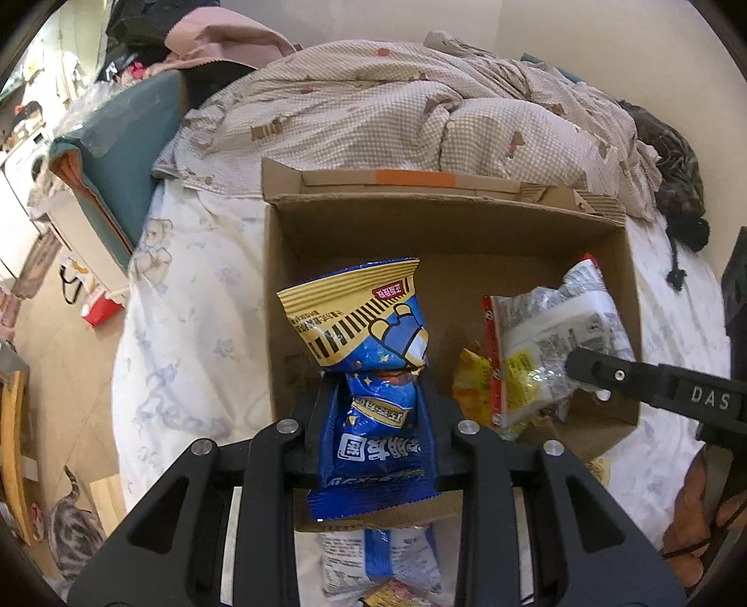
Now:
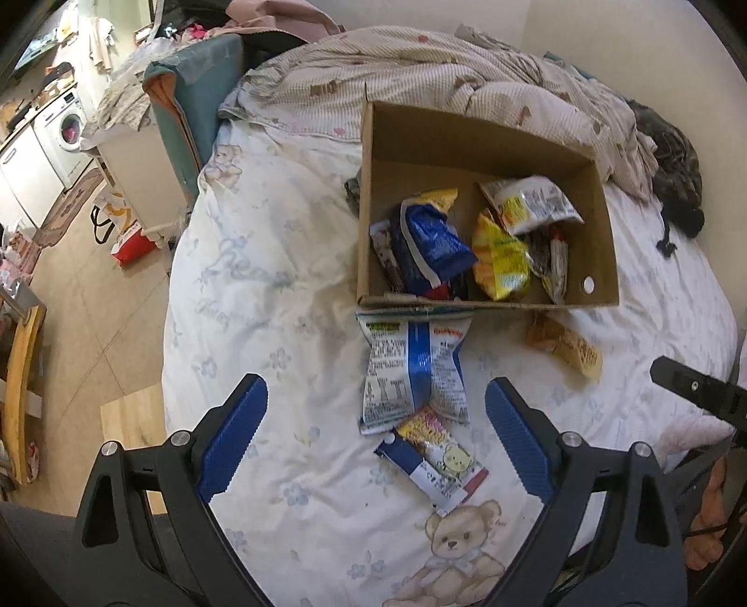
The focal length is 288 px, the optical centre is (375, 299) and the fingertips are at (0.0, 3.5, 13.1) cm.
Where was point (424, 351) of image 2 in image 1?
[383, 555]
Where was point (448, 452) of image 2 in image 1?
out of view
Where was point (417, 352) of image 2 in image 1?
[375, 556]
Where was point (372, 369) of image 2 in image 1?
[327, 562]
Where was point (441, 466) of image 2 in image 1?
out of view
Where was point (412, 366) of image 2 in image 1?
[370, 567]
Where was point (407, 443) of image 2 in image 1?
out of view
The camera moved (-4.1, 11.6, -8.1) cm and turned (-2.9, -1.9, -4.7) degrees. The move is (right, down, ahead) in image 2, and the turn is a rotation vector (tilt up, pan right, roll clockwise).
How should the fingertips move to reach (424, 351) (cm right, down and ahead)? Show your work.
In image 1: (383, 555)
Lens distortion: too large to triangulate
Depth ~ 22.0 cm
Right of the camera = (x - centre x) * depth / focal length = (424 - 375) * 22.0 / 288 = 3.7 cm
Down from the camera = (y - centre y) * depth / focal length = (351 - 299) * 22.0 / 288 = 4.0 cm
Offset = (right, down, depth) - fingertips = (3.7, 4.0, 22.0) - (0.0, 3.5, 13.1) = (3.7, 0.5, 8.9) cm
If I closed now, would that point be between the fingertips? no
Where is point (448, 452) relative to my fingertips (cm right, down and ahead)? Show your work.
In image 1: out of view, so can't triangulate
Depth ~ 21.1 cm
Right of the camera ~ 6.1 cm
Down from the camera ~ 12.8 cm
Offset = (right, down, depth) - fingertips = (6.1, 12.8, 21.1) - (0.0, 3.5, 13.1) = (6.1, 9.3, 8.0) cm
If I closed now, would that point be between the fingertips? no
